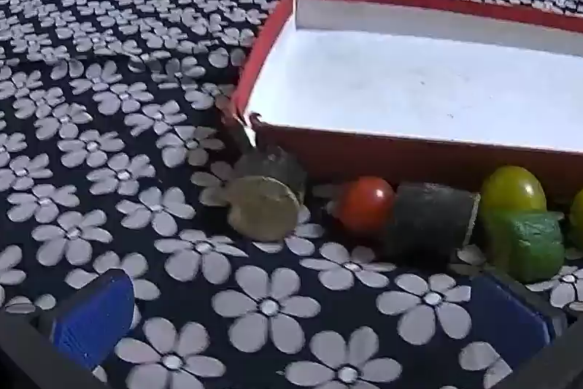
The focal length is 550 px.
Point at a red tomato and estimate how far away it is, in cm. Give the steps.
Pixel: (367, 199)
Endpoints: (349, 230), (383, 179)
Size in the image = √((383 − 349)² + (230 − 179)²) = 61 px
Actual size ≈ 2.7 cm
Distance from the camera = focal length × actual size / size in the image = 550 × 2.7 / 61 = 24.3 cm
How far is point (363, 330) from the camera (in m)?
0.193
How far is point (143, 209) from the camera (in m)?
0.250
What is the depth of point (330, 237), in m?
0.245
